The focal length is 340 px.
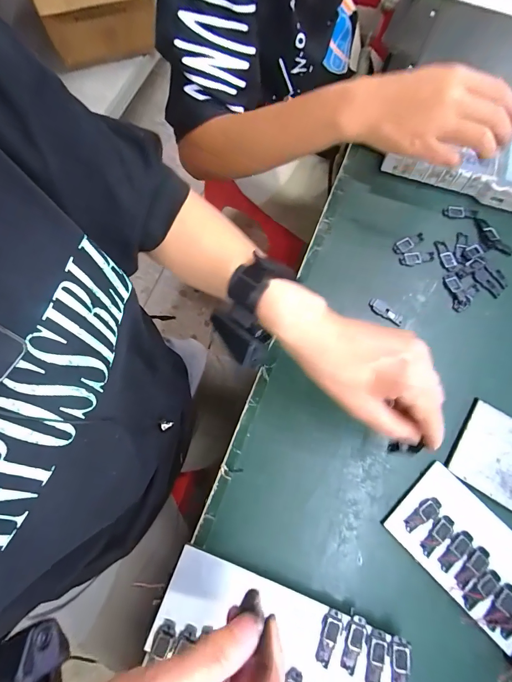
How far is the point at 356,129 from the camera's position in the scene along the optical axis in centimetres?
33.7

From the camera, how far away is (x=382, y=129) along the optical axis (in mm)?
326

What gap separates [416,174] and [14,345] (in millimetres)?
447

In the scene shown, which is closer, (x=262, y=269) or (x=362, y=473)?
(x=262, y=269)

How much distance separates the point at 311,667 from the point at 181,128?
616mm

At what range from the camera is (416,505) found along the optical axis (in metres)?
0.314

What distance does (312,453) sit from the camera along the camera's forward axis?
33.5 centimetres

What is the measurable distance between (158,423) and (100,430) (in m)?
0.112

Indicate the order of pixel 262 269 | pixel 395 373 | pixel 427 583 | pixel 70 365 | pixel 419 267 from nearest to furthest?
pixel 70 365 → pixel 395 373 → pixel 262 269 → pixel 427 583 → pixel 419 267

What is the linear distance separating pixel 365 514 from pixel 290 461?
84mm

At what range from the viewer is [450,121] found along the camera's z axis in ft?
1.021

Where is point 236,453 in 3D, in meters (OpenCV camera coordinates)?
(-0.019, 0.111, 0.333)

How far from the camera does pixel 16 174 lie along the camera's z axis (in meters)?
0.183

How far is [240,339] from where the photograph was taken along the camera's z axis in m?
0.300

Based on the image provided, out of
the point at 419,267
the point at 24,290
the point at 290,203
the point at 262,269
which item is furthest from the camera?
the point at 290,203

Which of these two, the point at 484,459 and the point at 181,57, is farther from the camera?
the point at 181,57

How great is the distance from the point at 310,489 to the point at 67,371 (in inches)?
9.33

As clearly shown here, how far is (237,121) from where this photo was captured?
0.406 m

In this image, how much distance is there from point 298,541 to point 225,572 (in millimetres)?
69

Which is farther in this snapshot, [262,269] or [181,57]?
[181,57]

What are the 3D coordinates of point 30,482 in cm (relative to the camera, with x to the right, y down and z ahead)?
(-13.5, 8.5, 20.2)

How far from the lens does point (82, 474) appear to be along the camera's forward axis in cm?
23.4

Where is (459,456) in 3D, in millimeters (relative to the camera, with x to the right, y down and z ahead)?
(196, 112, 326)
